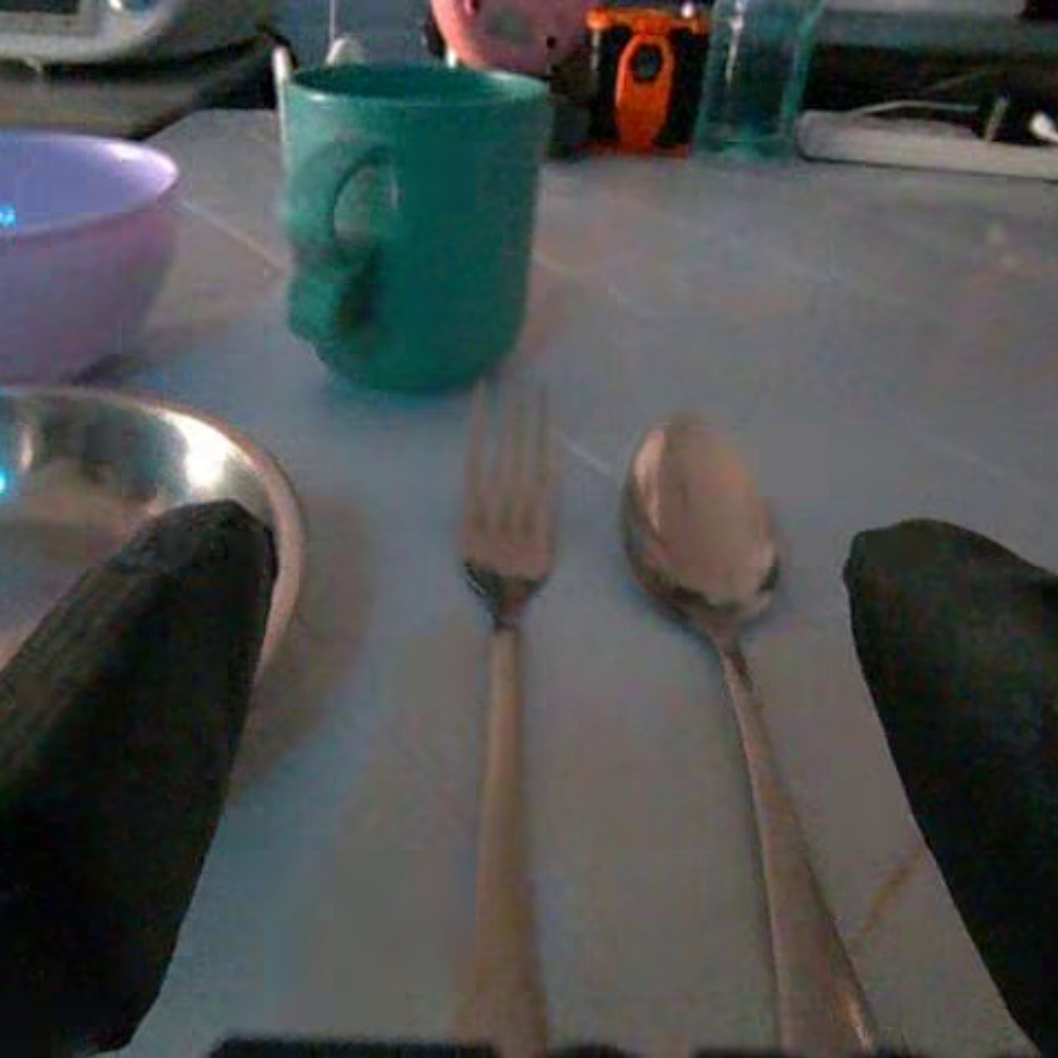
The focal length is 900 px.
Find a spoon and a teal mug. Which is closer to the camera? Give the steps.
Spoon: at (700, 541), depth ≈ 21.6 cm
Teal mug: at (410, 160), depth ≈ 24.1 cm
Comparison: 21.6 < 24.1
Closer: spoon
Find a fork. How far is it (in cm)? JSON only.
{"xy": [507, 543], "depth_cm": 22.4}
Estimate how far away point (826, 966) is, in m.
0.138
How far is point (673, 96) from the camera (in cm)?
60.4
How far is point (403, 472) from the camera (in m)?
0.255
